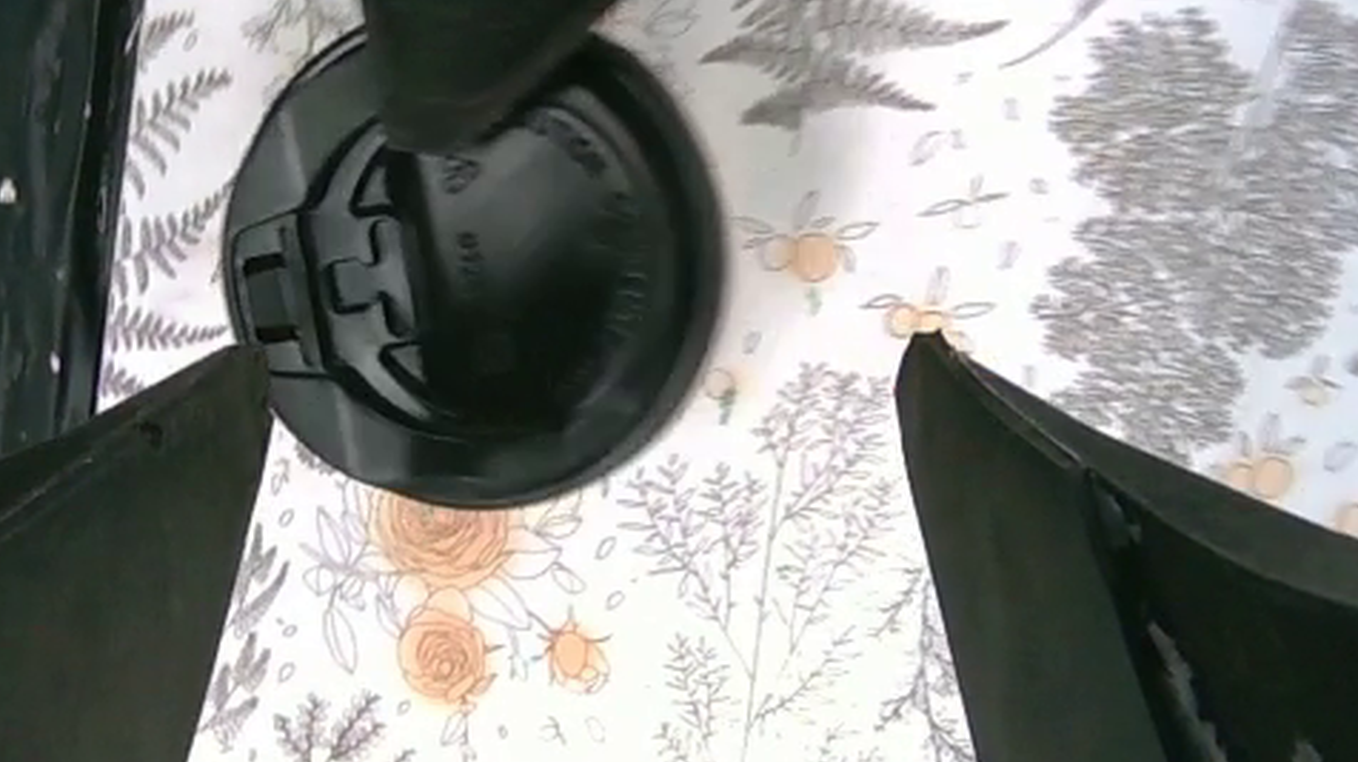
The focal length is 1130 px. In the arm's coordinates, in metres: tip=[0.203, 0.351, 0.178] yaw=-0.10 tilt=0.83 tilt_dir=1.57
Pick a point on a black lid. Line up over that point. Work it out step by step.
Black lid: pixel (463, 272)
Where the gripper would land: (608, 336)
Error right in the image: about -0.024 m
Error up in the image: about 0.010 m
Image right, in the arm's axes = (cos(yaw), sin(yaw)) = (cos(-0.10), sin(-0.10)) = (0.995, -0.100)
Image up, in the arm's axes = (-sin(yaw), cos(yaw)) = (0.100, 0.995)
Move = error right * image right + error up * image up = -0.024 * (0.995, -0.100) + 0.010 * (0.100, 0.995) = (-0.023, 0.012) m
Goal = tip + move = (0.203, 0.351) + (-0.023, 0.012) = (0.180, 0.363) m
Length of the move = sqrt((-0.023)^2 + 0.012^2) = 0.026 m
Lined up before moving (within 0.02 m)? 0.026 >= 0.02, so no
